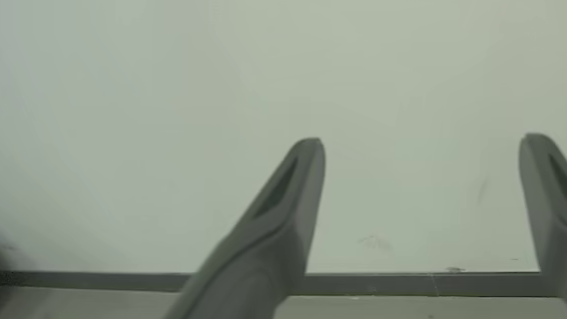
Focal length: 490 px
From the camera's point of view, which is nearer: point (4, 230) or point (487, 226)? point (487, 226)
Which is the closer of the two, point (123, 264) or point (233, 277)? point (233, 277)
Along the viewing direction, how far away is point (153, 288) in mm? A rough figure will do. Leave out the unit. 1009
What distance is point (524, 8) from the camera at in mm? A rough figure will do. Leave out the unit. 408
